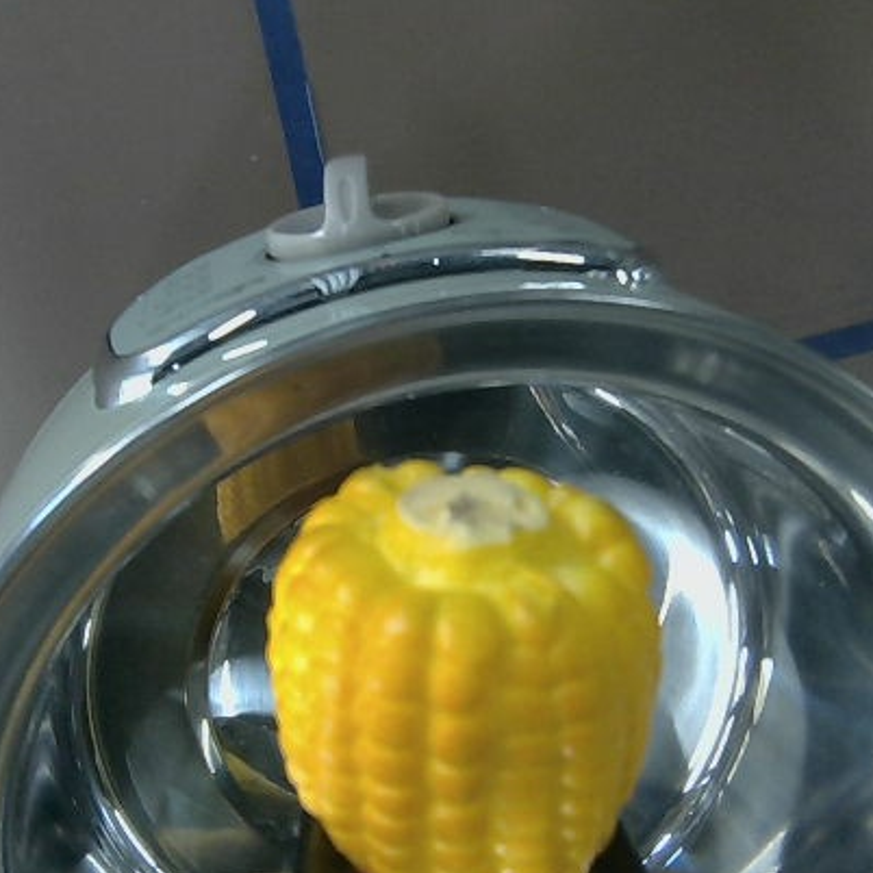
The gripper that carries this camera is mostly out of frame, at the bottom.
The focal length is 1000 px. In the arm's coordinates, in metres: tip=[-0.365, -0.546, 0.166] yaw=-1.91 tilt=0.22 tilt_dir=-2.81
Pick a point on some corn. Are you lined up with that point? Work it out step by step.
Corn: at (465, 650)
Spot straight below the gripper: (450, 830)
Error right in the image ≈ -0.007 m
Error up in the image ≈ 0.052 m
Image right, in the arm's axes = (cos(yaw), sin(yaw)) = (cos(-1.91), sin(-1.91)) = (-0.333, -0.943)
Image up, in the arm's axes = (-sin(yaw), cos(yaw)) = (0.943, -0.333)
Move = error right × image right + error up × image up = -0.007 × (-0.333, -0.943) + 0.052 × (0.943, -0.333) = (0.051, -0.011) m
New position = tip + move = (-0.365, -0.546) + (0.051, -0.011) = (-0.314, -0.557) m
Distance to move = √(0.051² + (-0.011)²) = 0.052 m
Lined up (within 0.02 m)? 0.052 ≥ 0.02, so no
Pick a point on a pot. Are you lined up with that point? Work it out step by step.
Pot: at (848, 758)
Spot straight below the gripper: (450, 830)
Error right in the image ≈ 0.114 m
Error up in the image ≈ -0.036 m (measured parallel to the ground, though from here the point appears above the landing spot)
Image right, in the arm's axes = (cos(yaw), sin(yaw)) = (cos(-1.91), sin(-1.91)) = (-0.333, -0.943)
Image up, in the arm's axes = (-sin(yaw), cos(yaw)) = (0.943, -0.333)
Move = error right × image right + error up × image up = 0.114 × (-0.333, -0.943) + (-0.036) × (0.943, -0.333) = (-0.072, -0.096) m
New position = tip + move = (-0.365, -0.546) + (-0.072, -0.096) = (-0.437, -0.642) m
Distance to move = √((-0.072)² + (-0.096)²) = 0.120 m
Lined up (within 0.02 m)? 0.120 ≥ 0.02, so no
